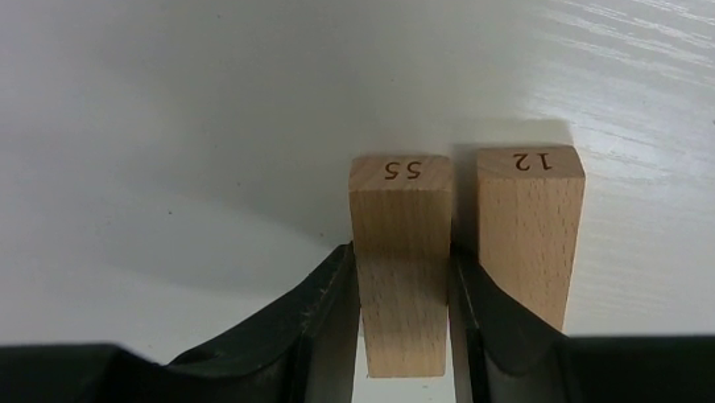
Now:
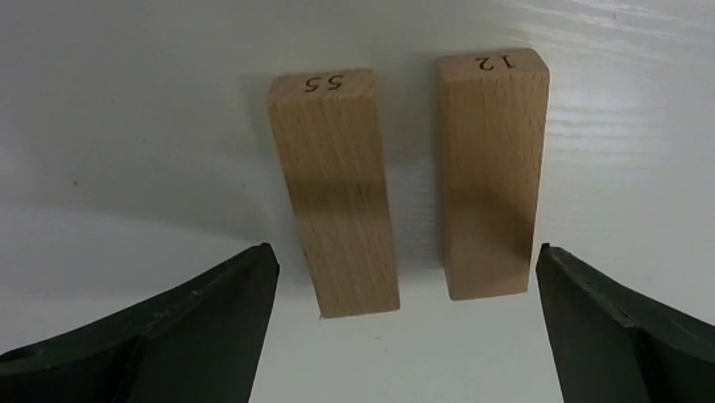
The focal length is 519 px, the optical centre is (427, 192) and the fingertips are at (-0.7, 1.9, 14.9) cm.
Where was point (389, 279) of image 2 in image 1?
[439, 348]
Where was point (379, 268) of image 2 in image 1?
[430, 339]
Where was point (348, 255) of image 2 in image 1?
[404, 326]
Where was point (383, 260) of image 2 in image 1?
[435, 332]
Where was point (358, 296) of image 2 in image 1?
[406, 361]
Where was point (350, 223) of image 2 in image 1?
[410, 298]
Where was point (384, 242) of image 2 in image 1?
[439, 316]
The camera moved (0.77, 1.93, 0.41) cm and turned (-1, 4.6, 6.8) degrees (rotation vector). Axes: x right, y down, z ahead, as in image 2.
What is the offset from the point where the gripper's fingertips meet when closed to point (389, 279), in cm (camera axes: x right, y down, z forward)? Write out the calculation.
Match in image 1: (439, 348)
Lens distortion: small
Without the rotation = (439, 348) rotated by (1, -4.6, -6.8) degrees = (415, 338)
Disparity in y = 338 - 279 = 59 px
Pixels from centre = 338 - 192 = 146 px
Depth = (focal length * move down - pixels from centre * move ahead) / disparity = (519 * 1.93 - 146 * 0.41) / 59 = (1001.67 - 59.86) / 59 = 941.81 / 59 = 16.0 cm
Right of the camera = (x - centre x) * depth / focal length = (389 - 427) * 16.0 / 519 = -1.2 cm
Down from the camera = (y - centre y) * depth / focal length = (279 - 192) * 16.0 / 519 = 2.7 cm
Offset = (right, down, depth) - fingertips = (-1.2, 2.7, 16.0) - (-0.7, 1.9, 14.9) = (-0.5, 0.8, 1.1) cm
Between the fingers? maybe
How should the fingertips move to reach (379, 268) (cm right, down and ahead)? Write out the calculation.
Match in image 1: (430, 339)
Lens distortion: small
Without the rotation = (430, 339) rotated by (1, -4.6, -6.8) degrees = (405, 331)
Disparity in y = 331 - 268 = 63 px
Pixels from centre = 331 - 192 = 139 px
Depth = (focal length * move down - pixels from centre * move ahead) / disparity = (519 * 1.93 - 139 * 0.41) / 63 = (1001.67 - 56.99) / 63 = 944.68 / 63 = 15.0 cm
Right of the camera = (x - centre x) * depth / focal length = (379 - 427) * 15.0 / 519 = -1.4 cm
Down from the camera = (y - centre y) * depth / focal length = (268 - 192) * 15.0 / 519 = 2.2 cm
Offset = (right, down, depth) - fingertips = (-1.4, 2.2, 15.0) - (-0.7, 1.9, 14.9) = (-0.7, 0.3, 0.1) cm
Between the fingers? yes
